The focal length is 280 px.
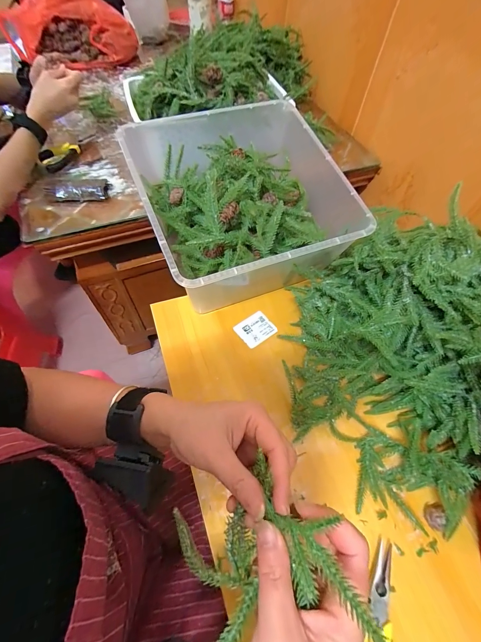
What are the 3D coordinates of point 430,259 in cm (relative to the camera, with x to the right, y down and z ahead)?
(22.9, -7.1, 34.7)

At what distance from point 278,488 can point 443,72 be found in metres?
0.74

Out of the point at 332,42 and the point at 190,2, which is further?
the point at 332,42

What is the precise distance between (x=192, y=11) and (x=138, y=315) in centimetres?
117.0

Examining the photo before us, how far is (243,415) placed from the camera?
0.716ft

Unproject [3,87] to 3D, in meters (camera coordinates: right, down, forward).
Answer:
(-0.625, -0.608, 0.781)

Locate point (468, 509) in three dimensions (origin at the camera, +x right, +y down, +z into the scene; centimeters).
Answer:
(27.3, 22.8, 33.0)

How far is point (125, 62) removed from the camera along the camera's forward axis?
38.73 inches

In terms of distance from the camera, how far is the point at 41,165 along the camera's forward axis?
2.105ft

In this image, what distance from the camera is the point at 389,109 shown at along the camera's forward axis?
65.9cm

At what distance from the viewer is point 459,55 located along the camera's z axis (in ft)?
1.68

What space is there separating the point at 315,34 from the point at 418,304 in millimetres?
1399

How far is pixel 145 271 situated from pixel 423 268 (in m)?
0.59

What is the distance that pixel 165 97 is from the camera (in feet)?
1.79

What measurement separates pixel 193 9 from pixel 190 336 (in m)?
1.34

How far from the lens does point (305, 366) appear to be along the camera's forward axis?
0.41 meters

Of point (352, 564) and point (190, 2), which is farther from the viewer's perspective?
point (190, 2)

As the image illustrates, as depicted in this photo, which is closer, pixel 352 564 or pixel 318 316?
pixel 352 564

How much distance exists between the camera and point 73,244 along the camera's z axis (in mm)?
557

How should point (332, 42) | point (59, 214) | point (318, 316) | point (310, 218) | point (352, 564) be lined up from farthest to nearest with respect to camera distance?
1. point (332, 42)
2. point (59, 214)
3. point (310, 218)
4. point (318, 316)
5. point (352, 564)

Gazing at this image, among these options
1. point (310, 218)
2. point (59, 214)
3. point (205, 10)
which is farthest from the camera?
point (205, 10)

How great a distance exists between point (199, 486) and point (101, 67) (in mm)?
1278

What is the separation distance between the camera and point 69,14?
3.236 feet
